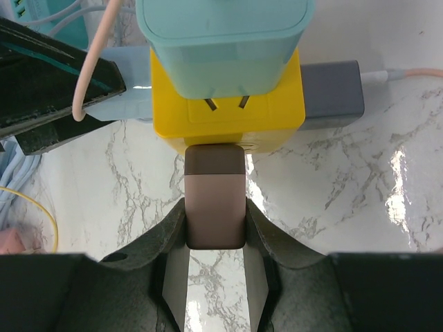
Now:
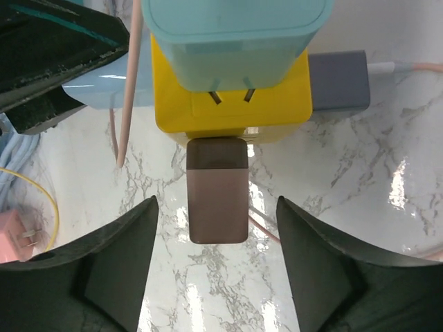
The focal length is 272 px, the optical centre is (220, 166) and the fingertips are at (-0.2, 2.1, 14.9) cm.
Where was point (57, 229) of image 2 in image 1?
[56, 247]
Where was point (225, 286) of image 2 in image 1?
[222, 307]
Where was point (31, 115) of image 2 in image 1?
[37, 140]
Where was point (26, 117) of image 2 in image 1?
[33, 142]
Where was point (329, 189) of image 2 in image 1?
[323, 211]
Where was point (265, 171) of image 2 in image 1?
[260, 193]
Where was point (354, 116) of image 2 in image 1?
[345, 139]
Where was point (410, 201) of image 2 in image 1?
[402, 224]
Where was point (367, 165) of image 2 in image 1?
[360, 188]
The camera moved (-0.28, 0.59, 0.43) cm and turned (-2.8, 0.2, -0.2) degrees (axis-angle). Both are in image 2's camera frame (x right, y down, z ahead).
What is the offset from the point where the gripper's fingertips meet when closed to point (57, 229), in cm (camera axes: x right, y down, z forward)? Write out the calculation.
Same point in image 1: (56, 247)
Lens distortion: small
With the camera's turn undone = (56, 247) rotated by (2.8, -0.2, 0.2) degrees = (57, 232)
Shift in y = 232 − 229 = 3 px, too small to triangulate
Depth ≈ 31.5 cm
Right of the camera ≈ -19.1 cm
Down from the camera ≈ 7.4 cm
Offset = (right, down, depth) − fingertips = (-19.1, 7.4, 31.5) − (-0.2, 2.1, 14.9) = (-18.9, 5.3, 16.6) cm
Would closing now pinch that exact spot? no
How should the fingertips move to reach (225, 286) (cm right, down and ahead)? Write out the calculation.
Same point in image 1: (222, 307)
Lens distortion: small
With the camera's turn undone = (222, 307) rotated by (2.8, -0.2, 0.2) degrees = (221, 291)
Shift in y = 291 − 286 = 5 px, too small to triangulate
Depth ≈ 21.4 cm
Right of the camera = (x − centre x) × depth ÷ focal length = (225 − 220) × 21.4 ÷ 272 = 0.4 cm
Down from the camera = (y − centre y) × depth ÷ focal length = (286 − 166) × 21.4 ÷ 272 = 9.4 cm
Offset = (right, down, depth) − fingertips = (0.4, 9.4, 21.4) − (-0.2, 2.1, 14.9) = (0.6, 7.3, 6.5) cm
Would closing now pinch that exact spot? no
